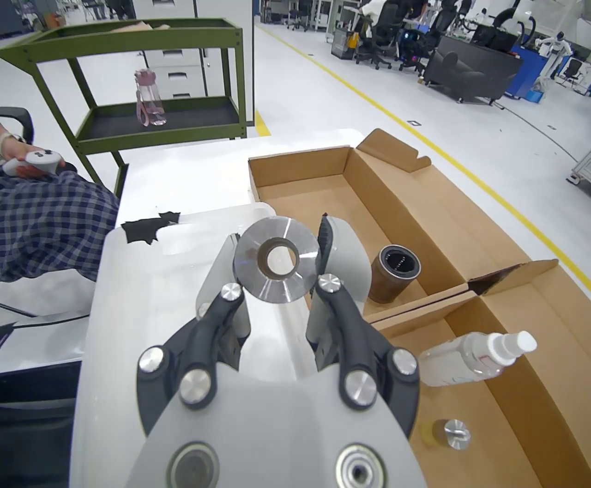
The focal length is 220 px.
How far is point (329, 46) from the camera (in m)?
4.406
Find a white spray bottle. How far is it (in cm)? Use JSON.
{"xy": [475, 358], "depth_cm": 17.6}
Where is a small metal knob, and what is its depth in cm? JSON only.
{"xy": [451, 434], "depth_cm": 18.3}
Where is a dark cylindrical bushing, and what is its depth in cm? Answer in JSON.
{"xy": [395, 272], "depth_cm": 26.2}
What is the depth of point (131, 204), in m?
0.419
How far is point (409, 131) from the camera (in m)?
2.122
